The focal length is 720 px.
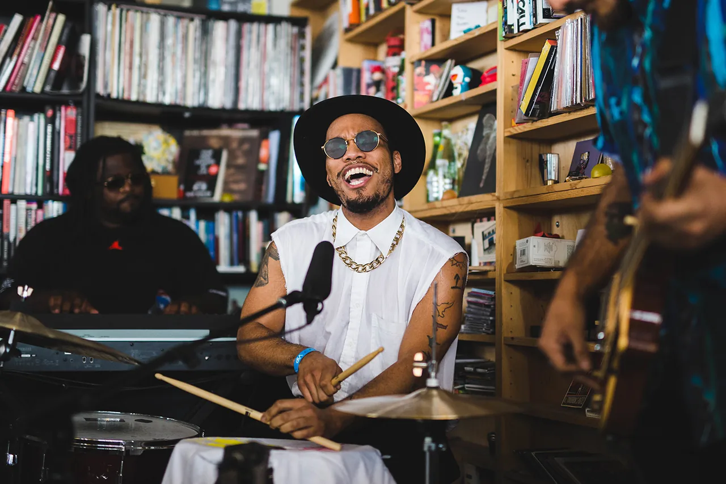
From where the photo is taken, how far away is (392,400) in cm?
141

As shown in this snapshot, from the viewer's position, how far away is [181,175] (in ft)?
12.9

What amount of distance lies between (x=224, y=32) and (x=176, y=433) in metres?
2.61

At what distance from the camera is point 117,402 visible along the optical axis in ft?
8.36

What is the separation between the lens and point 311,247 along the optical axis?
2326 millimetres

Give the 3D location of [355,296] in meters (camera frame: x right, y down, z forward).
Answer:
(-0.02, 0.17, 2.21)

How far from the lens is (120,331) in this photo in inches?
92.8

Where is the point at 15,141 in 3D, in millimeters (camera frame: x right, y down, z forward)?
(-1704, -492, 3549)

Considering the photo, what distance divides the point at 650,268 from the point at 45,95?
130 inches

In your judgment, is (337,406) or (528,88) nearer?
(337,406)

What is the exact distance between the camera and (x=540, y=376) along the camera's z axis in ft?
9.26

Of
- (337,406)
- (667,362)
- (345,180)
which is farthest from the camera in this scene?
(345,180)

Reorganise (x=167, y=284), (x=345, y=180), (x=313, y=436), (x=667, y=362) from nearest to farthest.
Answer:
1. (x=667, y=362)
2. (x=313, y=436)
3. (x=345, y=180)
4. (x=167, y=284)

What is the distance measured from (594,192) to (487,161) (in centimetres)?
70

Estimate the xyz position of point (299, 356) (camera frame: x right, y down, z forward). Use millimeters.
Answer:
(-177, 319, 2012)

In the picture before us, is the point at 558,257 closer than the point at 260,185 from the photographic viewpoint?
Yes

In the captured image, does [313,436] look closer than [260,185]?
Yes

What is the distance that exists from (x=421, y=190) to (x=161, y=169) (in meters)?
1.51

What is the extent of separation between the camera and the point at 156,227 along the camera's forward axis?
3414mm

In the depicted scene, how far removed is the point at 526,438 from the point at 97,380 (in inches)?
63.5

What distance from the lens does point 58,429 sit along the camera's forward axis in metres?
1.20

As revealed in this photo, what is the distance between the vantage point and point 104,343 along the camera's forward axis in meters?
2.31

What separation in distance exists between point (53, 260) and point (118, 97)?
0.95m
